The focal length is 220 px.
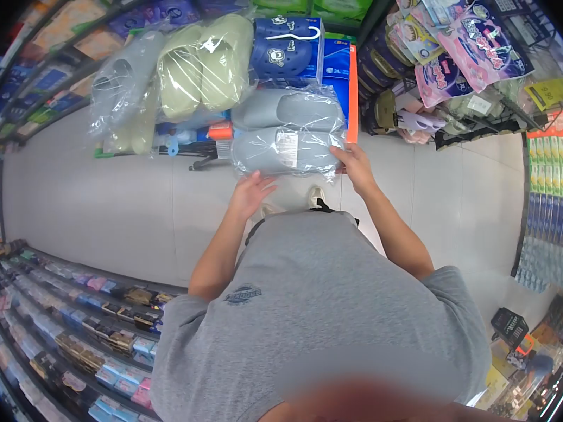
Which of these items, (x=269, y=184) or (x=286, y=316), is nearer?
(x=286, y=316)

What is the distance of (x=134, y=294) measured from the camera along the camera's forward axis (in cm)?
128.4

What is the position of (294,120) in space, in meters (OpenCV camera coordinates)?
(0.029, -0.205, 0.466)

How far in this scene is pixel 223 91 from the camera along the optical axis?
36.8cm

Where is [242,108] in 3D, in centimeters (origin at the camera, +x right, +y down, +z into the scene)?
(-9.1, -24.5, 47.1)

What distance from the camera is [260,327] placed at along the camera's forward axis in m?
0.201

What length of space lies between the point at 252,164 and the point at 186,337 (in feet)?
1.207

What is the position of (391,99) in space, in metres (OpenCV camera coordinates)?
(0.550, -0.570, 0.893)

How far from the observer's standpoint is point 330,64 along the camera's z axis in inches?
19.06

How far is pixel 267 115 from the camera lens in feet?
1.441

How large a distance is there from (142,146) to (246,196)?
0.331m

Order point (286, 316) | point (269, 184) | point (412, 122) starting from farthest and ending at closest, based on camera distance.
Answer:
point (412, 122) > point (269, 184) > point (286, 316)

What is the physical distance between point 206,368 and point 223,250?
0.985ft

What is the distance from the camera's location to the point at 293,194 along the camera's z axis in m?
1.428

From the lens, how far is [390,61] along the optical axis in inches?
27.11

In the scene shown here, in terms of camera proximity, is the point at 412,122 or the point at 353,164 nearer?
the point at 353,164

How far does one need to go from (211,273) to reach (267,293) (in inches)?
8.84

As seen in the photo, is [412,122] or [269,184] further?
[412,122]

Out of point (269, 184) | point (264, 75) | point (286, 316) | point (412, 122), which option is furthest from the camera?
point (412, 122)

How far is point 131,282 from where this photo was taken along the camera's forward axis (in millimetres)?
1485

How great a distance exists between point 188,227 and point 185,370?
1470 millimetres

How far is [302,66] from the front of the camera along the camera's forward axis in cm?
38.7

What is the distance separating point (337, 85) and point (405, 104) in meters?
0.604
